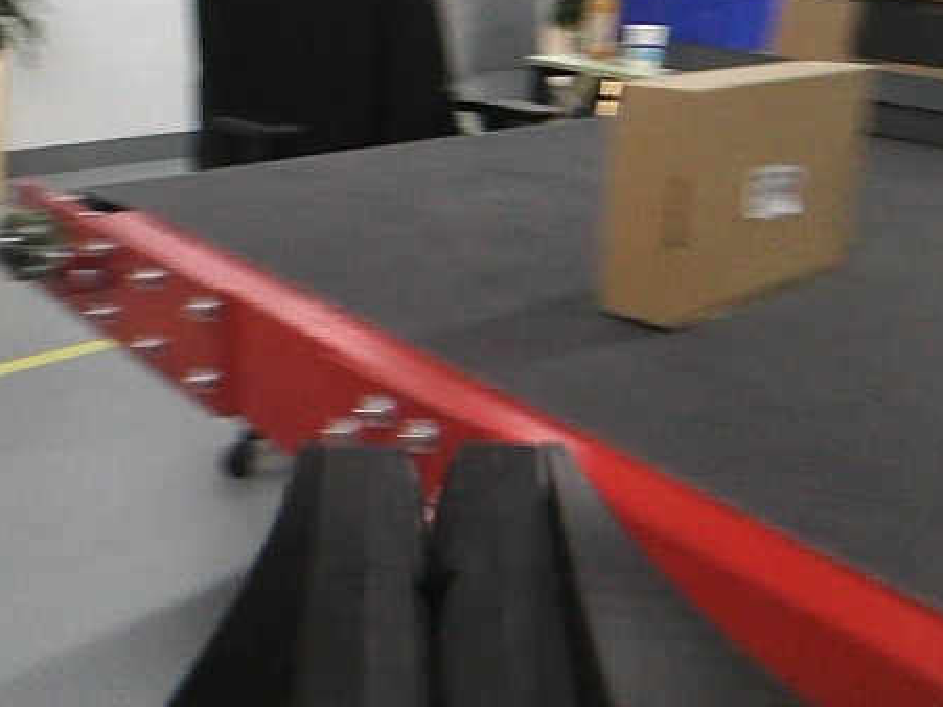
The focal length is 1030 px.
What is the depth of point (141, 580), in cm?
173.8
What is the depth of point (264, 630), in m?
0.09
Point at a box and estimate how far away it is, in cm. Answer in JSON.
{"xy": [734, 166], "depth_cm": 61.6}
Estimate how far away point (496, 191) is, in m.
0.96
